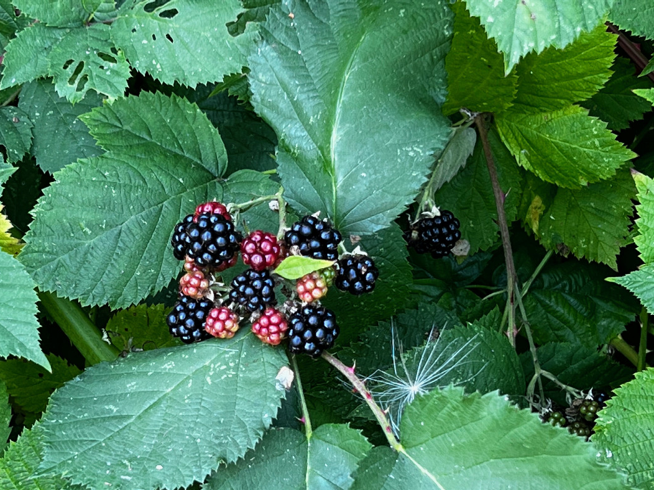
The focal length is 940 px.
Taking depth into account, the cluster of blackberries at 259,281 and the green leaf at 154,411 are 6 centimetres apart.
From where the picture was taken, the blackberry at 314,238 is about 35 centimetres away.
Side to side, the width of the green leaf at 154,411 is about 5 centimetres.
